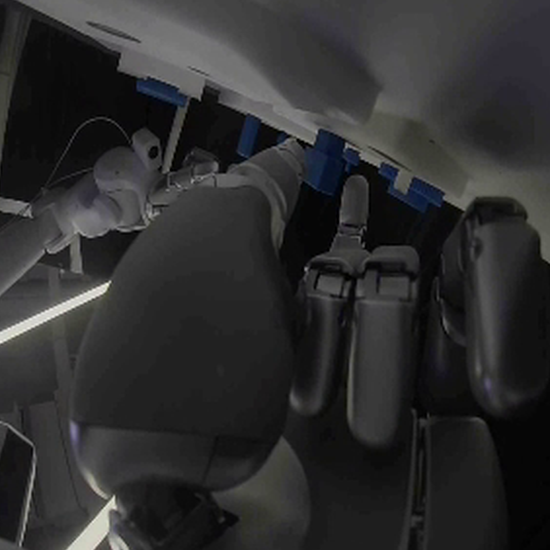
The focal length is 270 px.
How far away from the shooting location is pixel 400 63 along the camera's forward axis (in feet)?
0.128

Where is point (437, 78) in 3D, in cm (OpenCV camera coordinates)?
(3.0, -2.7, 3.6)

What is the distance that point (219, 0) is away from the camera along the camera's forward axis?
4.1 cm

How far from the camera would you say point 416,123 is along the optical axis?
0.224 ft

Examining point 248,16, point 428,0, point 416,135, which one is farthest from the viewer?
point 416,135

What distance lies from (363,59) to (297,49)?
0.61 inches

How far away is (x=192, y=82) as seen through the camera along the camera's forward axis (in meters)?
0.169

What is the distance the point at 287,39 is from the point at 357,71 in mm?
18

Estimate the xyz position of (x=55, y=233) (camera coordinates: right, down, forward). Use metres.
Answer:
(-0.465, -0.054, 0.443)

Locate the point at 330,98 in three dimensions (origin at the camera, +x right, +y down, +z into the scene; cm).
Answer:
(1.4, -3.5, 5.9)

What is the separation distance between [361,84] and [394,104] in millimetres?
11

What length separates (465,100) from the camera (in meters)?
0.037

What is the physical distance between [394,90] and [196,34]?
0.157 feet

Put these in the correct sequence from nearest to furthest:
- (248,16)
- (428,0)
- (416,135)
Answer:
(428,0) < (248,16) < (416,135)

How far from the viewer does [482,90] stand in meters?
0.030

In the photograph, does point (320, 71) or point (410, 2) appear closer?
point (410, 2)

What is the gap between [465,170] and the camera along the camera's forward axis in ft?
0.279

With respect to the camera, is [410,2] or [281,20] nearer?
[410,2]

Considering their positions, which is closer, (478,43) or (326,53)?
(478,43)

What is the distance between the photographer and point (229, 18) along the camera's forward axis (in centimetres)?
4.4

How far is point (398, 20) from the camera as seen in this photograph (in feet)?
0.090

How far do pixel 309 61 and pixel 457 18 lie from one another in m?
0.039
